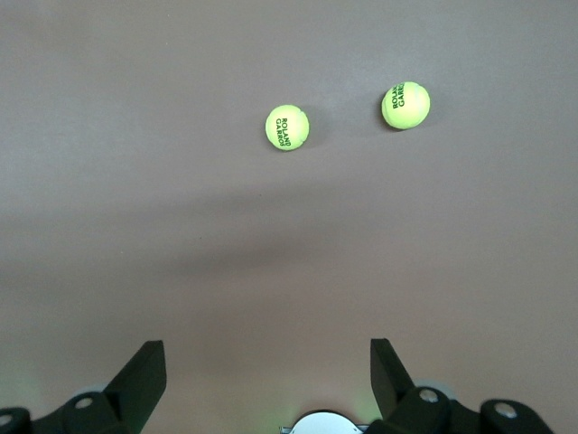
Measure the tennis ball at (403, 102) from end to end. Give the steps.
True size: about 6.4 cm
Opposite edges: (390, 89), (421, 120)
Apparent size = sqrt((421 - 390)^2 + (120 - 89)^2) = 44 px
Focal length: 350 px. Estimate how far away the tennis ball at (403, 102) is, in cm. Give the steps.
Distance from the camera = focal length * true size / apparent size = 350 * 6.4 / 44 = 50.9 cm
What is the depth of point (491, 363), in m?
0.645
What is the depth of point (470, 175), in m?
0.569
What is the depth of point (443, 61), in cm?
53.2
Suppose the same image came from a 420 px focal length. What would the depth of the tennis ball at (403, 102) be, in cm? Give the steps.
Distance from the camera = focal length * true size / apparent size = 420 * 6.4 / 44 = 61.1 cm
